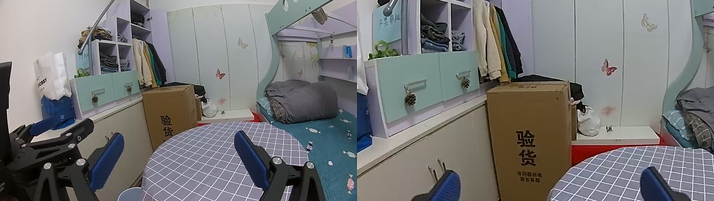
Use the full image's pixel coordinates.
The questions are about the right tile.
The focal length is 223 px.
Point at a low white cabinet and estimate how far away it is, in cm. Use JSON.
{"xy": [385, 174], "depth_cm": 54.0}
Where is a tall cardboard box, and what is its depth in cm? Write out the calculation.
Position in the image: (533, 145)
Edges: (492, 152), (570, 143)
Size in pixels = √((570 - 492)² + (152 - 143)²) = 79 px
Real size ≈ 47.4 cm
Depth = focal length × real size / size in pixels = 223 × 47.4 / 79 = 133.8 cm
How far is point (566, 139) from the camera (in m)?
1.237
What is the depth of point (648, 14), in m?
1.610
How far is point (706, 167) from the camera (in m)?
0.520
